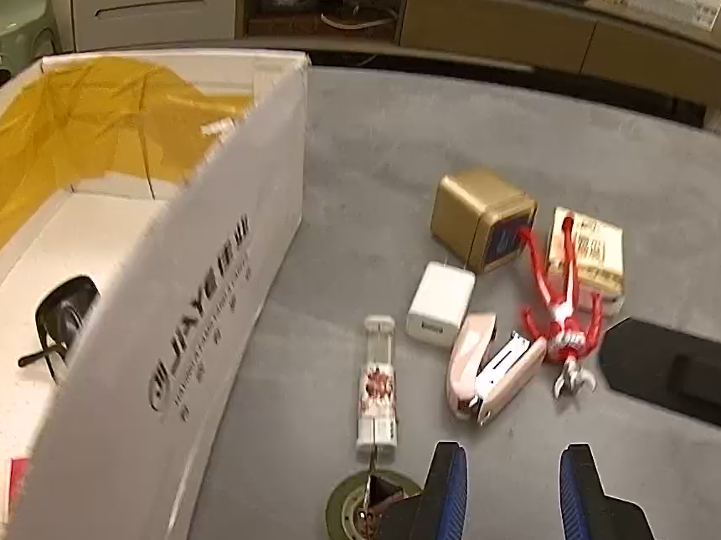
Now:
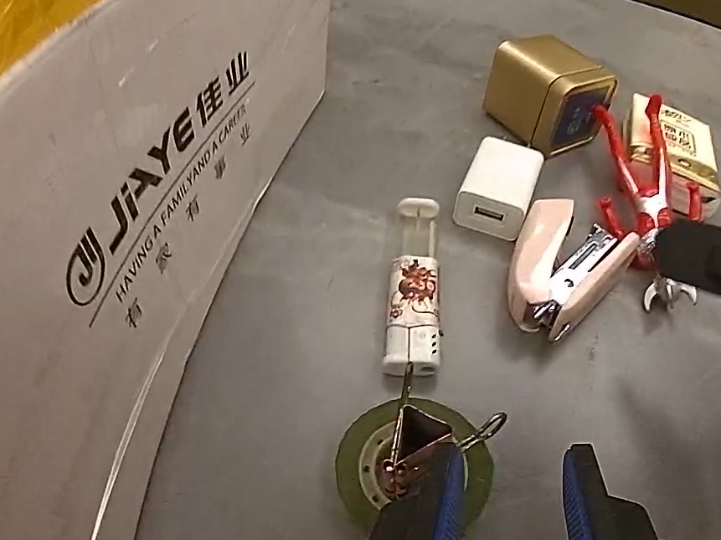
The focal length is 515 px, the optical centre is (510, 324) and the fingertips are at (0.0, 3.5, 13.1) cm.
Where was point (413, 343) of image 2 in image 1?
[377, 430]
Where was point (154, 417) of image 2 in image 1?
[193, 486]
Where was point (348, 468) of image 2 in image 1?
[334, 518]
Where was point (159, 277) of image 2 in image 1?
[198, 387]
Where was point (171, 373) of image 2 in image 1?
[203, 453]
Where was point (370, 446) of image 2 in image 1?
[348, 502]
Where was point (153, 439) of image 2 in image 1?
[192, 501]
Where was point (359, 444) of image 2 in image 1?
[341, 502]
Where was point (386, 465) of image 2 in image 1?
[360, 514]
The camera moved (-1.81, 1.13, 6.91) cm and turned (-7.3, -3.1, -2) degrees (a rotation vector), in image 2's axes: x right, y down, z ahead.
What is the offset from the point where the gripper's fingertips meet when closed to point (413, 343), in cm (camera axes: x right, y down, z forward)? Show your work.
Same point in image 1: (377, 430)
Lens distortion: too large to triangulate
Depth by eye ≈ 17.4 cm
Right of the camera = (x - centre x) * depth / focal length = (413 - 510) * 17.4 / 515 = -3.3 cm
Down from the camera = (y - centre y) * depth / focal length = (343 - 324) * 17.4 / 515 = 0.6 cm
From the fingertips = (right, down, depth) - fingertips = (-3.3, 0.6, 17.4) - (0.0, 3.5, 13.1) = (-3.3, -2.9, 4.3) cm
Would the fingertips close on that exact spot? no
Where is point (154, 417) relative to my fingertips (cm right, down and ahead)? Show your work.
Same point in image 1: (193, 486)
Lens distortion: too large to triangulate
Depth by eye ≈ 13.5 cm
Right of the camera ≈ -11.5 cm
Down from the camera ≈ 3.0 cm
From the fingertips = (right, down, depth) - fingertips = (-11.5, 3.0, 13.5) - (0.0, 3.5, 13.1) = (-11.5, -0.5, 0.4) cm
Would the fingertips close on that exact spot? no
